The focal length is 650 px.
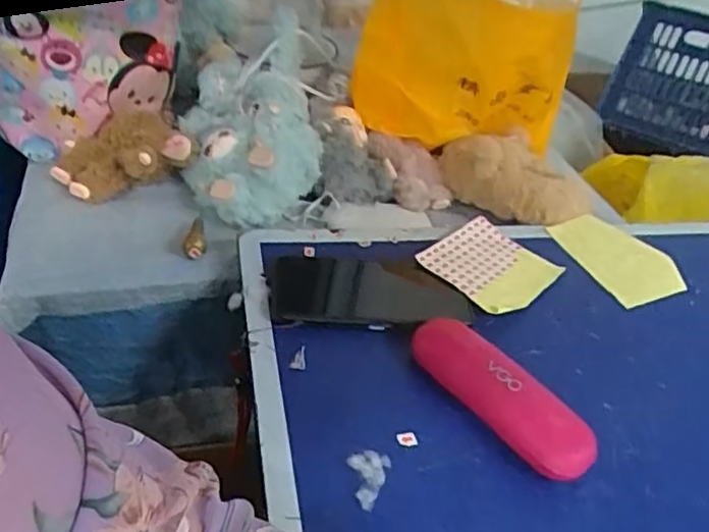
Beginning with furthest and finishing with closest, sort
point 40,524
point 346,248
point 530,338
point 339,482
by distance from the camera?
point 346,248 > point 530,338 > point 339,482 > point 40,524

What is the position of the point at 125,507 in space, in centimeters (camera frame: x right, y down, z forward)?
(-10.0, 10.6, 28.4)

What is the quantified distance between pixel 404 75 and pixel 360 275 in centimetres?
33.1

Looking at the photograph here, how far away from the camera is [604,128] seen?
1.408 meters

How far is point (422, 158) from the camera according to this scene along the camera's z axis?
2.276 feet

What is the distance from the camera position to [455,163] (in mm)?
681

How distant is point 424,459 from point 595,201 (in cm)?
38.9

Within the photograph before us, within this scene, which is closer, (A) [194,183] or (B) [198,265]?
(B) [198,265]

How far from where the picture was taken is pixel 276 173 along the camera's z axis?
0.620 meters

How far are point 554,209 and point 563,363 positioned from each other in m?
0.192

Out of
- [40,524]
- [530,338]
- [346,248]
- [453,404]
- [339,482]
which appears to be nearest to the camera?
[40,524]

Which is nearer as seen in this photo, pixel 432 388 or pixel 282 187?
pixel 432 388

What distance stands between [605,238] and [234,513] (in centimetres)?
48.0

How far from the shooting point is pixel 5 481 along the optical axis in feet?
0.794

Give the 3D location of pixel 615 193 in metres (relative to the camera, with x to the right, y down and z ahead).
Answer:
(0.459, -0.128, 1.137)

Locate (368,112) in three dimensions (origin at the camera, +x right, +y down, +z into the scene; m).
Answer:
(0.017, -0.186, 0.787)

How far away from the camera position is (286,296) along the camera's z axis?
52.8 centimetres

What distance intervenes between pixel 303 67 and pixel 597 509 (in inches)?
22.18

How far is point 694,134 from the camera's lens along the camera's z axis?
153.0cm

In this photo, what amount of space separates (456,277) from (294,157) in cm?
19.9

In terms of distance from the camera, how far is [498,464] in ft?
1.425

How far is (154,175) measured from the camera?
64.9 cm
